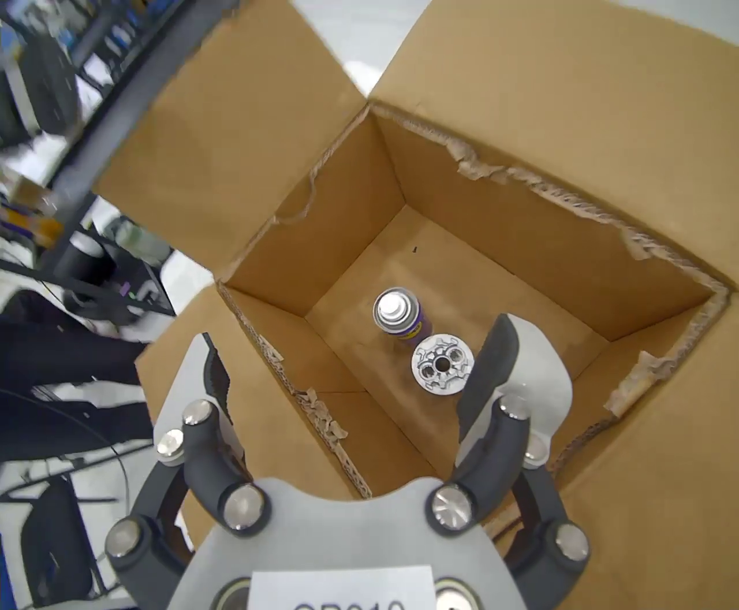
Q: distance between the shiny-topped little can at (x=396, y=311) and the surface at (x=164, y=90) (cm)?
26.9 cm

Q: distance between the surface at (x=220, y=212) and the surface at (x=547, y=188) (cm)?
27.8 cm

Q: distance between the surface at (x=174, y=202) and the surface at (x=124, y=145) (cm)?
5.5 cm

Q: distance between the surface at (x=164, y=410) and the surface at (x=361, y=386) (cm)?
27.3 cm

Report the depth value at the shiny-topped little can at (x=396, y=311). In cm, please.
27.3 cm

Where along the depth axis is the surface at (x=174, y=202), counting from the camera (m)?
0.247 m

